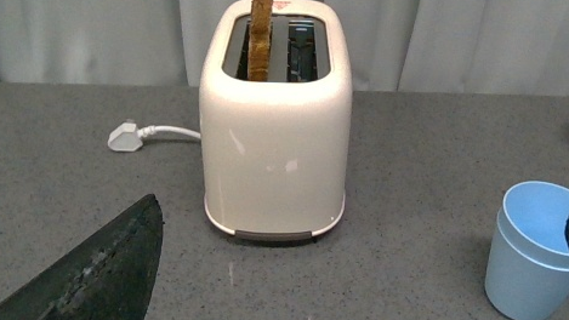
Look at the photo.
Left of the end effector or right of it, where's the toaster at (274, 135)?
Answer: left
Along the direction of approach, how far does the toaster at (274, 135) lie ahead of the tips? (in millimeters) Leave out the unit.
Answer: 247
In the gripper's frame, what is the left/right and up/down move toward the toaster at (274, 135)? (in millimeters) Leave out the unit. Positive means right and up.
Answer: -42, -131
